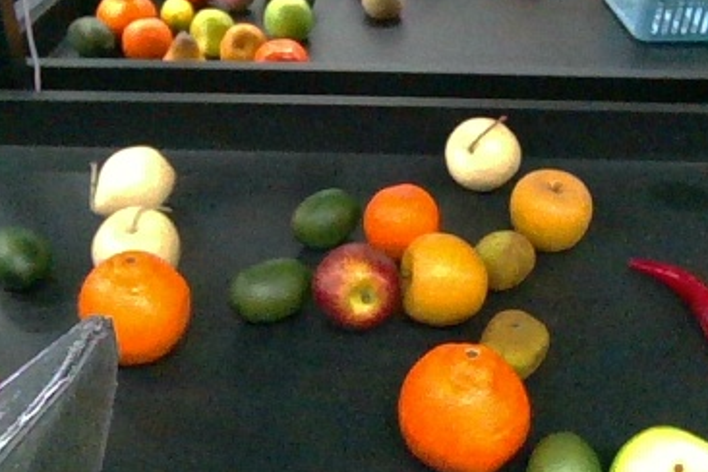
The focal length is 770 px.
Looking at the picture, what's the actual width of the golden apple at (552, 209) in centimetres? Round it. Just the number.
8

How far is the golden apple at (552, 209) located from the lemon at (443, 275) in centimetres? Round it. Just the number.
17

